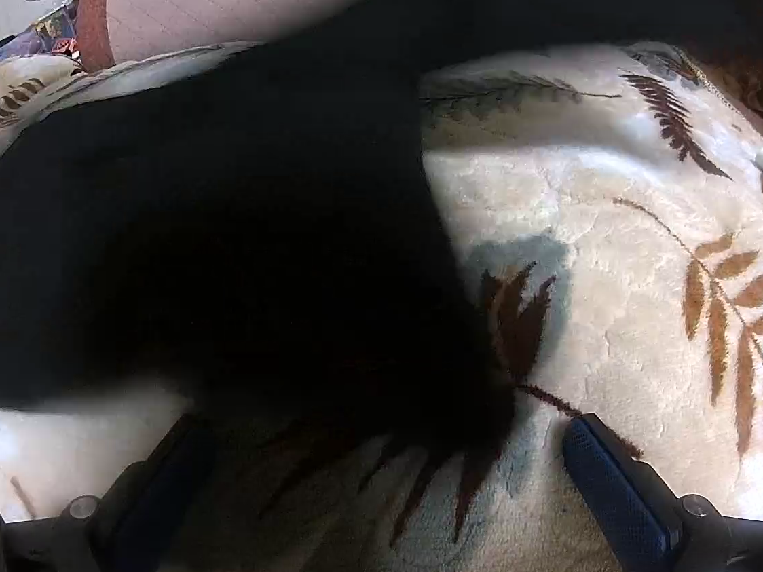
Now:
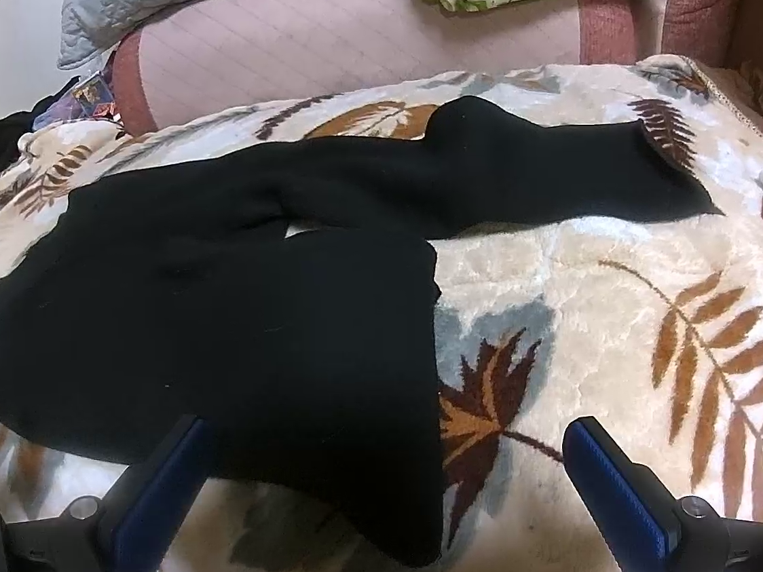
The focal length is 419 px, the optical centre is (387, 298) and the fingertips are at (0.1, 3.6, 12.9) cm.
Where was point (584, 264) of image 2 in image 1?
[596, 201]
